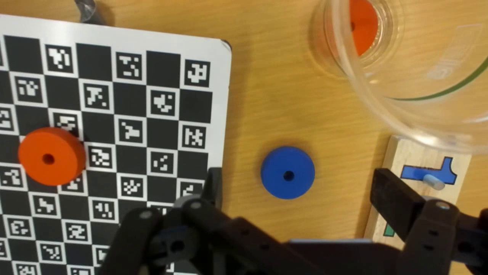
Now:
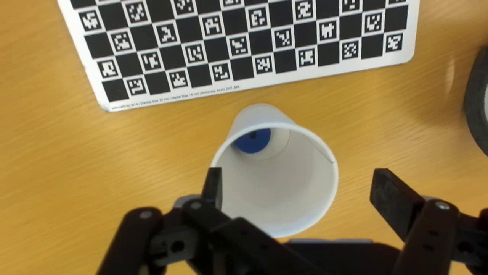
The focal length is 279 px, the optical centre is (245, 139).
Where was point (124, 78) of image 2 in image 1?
out of view
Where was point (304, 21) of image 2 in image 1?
[78, 240]
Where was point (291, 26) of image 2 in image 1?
[62, 242]
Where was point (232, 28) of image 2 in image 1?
out of view
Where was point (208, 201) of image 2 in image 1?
on the gripper
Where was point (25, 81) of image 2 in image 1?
out of view
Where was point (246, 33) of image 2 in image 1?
[5, 237]
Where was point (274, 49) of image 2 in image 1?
[41, 259]
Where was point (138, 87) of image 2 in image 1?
out of view
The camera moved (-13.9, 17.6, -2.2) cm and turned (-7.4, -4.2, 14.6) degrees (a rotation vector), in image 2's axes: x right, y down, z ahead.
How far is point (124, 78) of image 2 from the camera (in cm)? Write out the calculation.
Match in image 1: out of view, so can't triangulate
Depth ≈ 25.9 cm
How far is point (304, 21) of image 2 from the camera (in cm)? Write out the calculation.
Match in image 1: (78, 240)
Lens distortion: small
With the camera's turn undone = (78, 240) rotated by (7.4, 4.2, -14.6) degrees = (135, 231)
Disparity in y = 231 - 21 = 210 px
Pixels from centre = 231 - 139 = 92 px
Depth = (focal length × move down - pixels from centre × move ahead) / disparity = (279 × 17.6 - 92 × (-2.2)) / 210 = (4910.4 - (-202.4)) / 210 = 5112.8 / 210 = 24.3 cm
